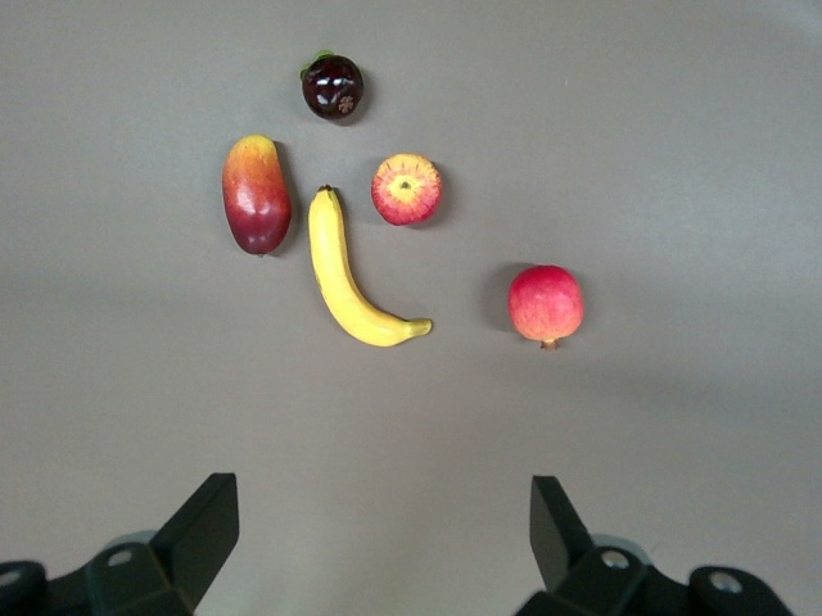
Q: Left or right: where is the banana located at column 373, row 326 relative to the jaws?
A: left
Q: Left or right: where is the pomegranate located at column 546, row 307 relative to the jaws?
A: right
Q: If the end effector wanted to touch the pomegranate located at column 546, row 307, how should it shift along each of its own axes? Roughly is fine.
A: right 0.14m / up 0.04m / forward 0.32m
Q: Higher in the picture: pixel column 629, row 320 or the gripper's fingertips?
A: pixel column 629, row 320
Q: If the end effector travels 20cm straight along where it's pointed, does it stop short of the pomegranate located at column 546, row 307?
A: yes
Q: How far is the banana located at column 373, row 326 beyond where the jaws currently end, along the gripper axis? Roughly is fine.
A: 0.38m
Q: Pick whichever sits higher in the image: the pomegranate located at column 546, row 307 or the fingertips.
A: the pomegranate located at column 546, row 307
